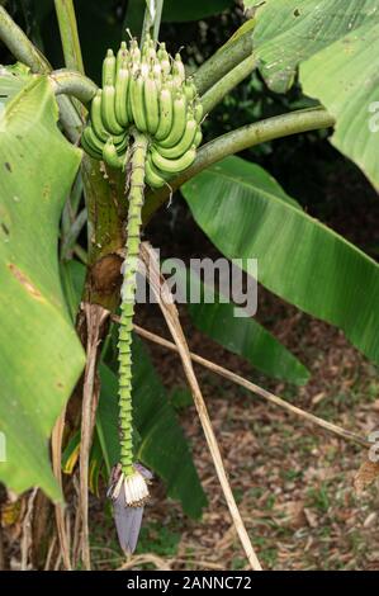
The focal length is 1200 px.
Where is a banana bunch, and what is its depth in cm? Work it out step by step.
Position in the image: (145, 110)
Endpoints: (133, 39), (157, 187)
Apparent size = √((157 - 133)² + (187 - 39)²) = 150 px
Physical size ≈ 30.8 cm
Depth = focal length × physical size / apparent size = 1200 × 30.8 / 150 = 246.4 cm
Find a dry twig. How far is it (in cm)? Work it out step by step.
Position in the image: (197, 392)
Endpoints: (143, 242), (255, 570)
Apparent size = √((255 - 143)² + (570 - 242)²) = 347 px
Physical size ≈ 83.4 cm
Depth = focal length × physical size / apparent size = 1200 × 83.4 / 347 = 288.4 cm
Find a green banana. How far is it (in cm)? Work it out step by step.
Position in the image: (151, 104)
Endpoints: (150, 74), (154, 133)
Apparent size = √((154 - 150)² + (133 - 74)²) = 59 px
Physical size ≈ 12.1 cm
Depth = focal length × physical size / apparent size = 1200 × 12.1 / 59 = 246.1 cm
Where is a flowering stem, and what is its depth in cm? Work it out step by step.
Position in the image: (131, 301)
Endpoints: (123, 471), (136, 131)
Apparent size = √((136 - 123)² + (471 - 131)²) = 340 px
Physical size ≈ 62.0 cm
Depth = focal length × physical size / apparent size = 1200 × 62.0 / 340 = 218.8 cm
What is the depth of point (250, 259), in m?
3.391
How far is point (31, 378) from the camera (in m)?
1.856
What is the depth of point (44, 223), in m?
2.123
